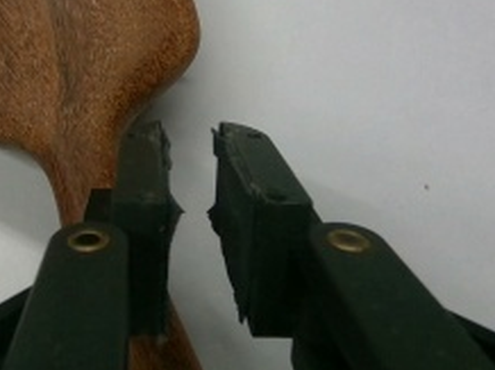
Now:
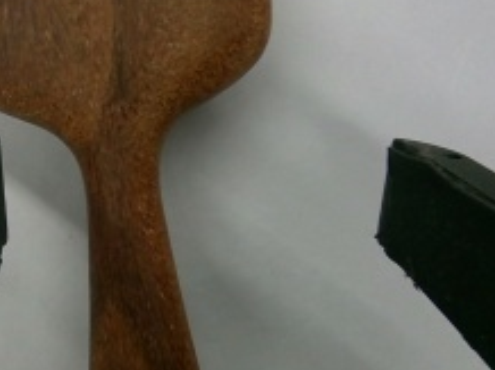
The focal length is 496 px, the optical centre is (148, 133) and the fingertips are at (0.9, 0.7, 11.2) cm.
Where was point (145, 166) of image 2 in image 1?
[103, 159]
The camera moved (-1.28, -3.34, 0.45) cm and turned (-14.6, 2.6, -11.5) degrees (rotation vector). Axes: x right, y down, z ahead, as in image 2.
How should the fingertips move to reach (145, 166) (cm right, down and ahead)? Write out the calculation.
Same point in image 1: (103, 159)
Lens distortion: small
Without the rotation = (103, 159) rotated by (14.6, -2.6, 11.5) degrees = (88, 20)
Parallax in y = 20 - 166 = -146 px
Pixels from centre = 20 - 133 = -113 px
Depth = (focal length * move down - pixels from centre * move ahead) / parallax = (496 * (-3.34) - (-113) * 0.45) / (-146) = (-1656.64 - (-50.85)) / (-146) = -1605.79 / (-146) = 11.0 cm
Right of the camera = (x - centre x) * depth / focal length = (145 - 148) * 11.0 / 496 = -0.1 cm
Down from the camera = (y - centre y) * depth / focal length = (166 - 133) * 11.0 / 496 = 0.7 cm
From the fingertips = (right, down, depth) - fingertips = (-0.1, 0.7, 11.0) - (0.9, 0.7, 11.2) = (-1.0, 0.0, -0.2) cm
Would the fingertips close on that exact spot? yes
